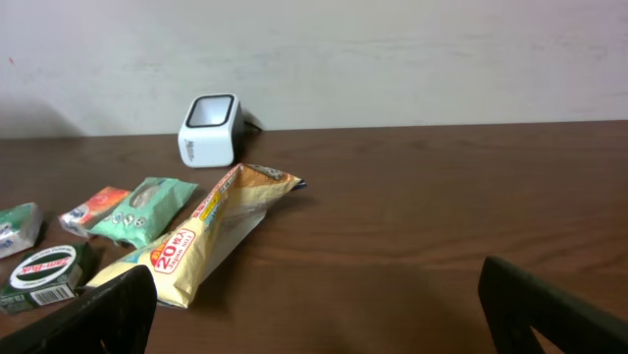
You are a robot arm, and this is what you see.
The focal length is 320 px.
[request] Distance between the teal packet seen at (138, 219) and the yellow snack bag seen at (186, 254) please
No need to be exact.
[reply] 15 cm
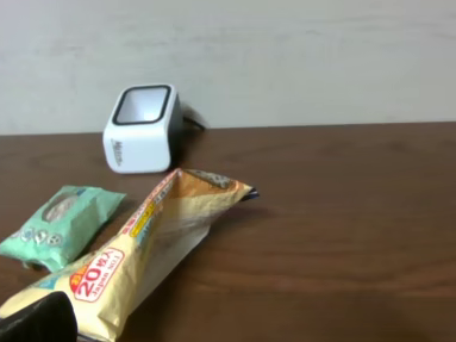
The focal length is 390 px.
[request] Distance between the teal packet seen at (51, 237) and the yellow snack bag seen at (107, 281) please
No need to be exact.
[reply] 15 cm
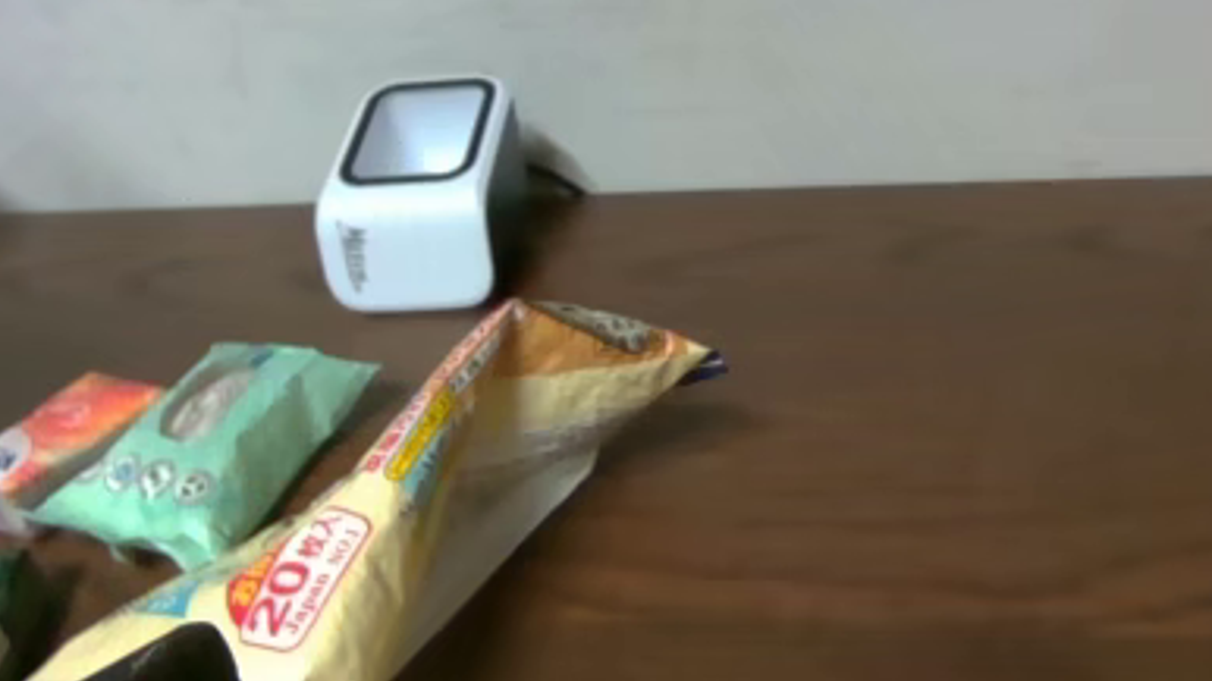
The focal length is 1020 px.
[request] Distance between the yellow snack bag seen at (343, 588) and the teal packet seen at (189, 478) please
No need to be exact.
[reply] 15 cm
